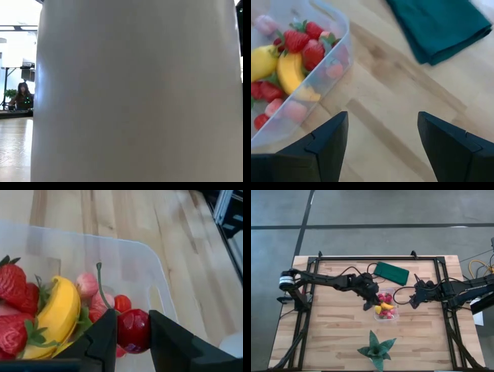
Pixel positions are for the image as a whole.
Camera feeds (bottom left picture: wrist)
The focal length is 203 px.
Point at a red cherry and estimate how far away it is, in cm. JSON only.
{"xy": [133, 331], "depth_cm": 9.8}
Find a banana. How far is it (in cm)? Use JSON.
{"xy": [60, 313], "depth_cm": 19.2}
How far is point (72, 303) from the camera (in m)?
0.20
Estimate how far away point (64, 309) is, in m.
0.20
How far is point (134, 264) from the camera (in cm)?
31.5
